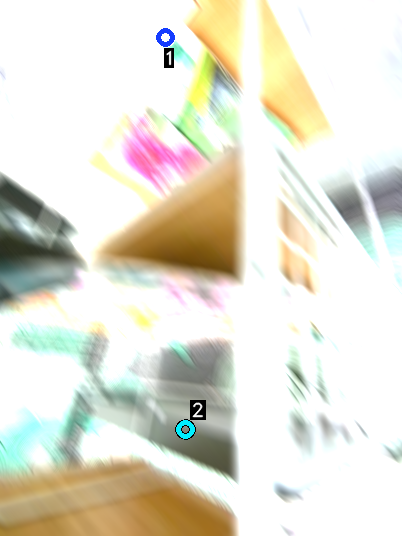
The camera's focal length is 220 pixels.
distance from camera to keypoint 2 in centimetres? 27.6 centimeters
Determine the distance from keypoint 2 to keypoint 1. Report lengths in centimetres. 43.2 centimeters
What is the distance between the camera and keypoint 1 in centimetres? 22.5 centimeters
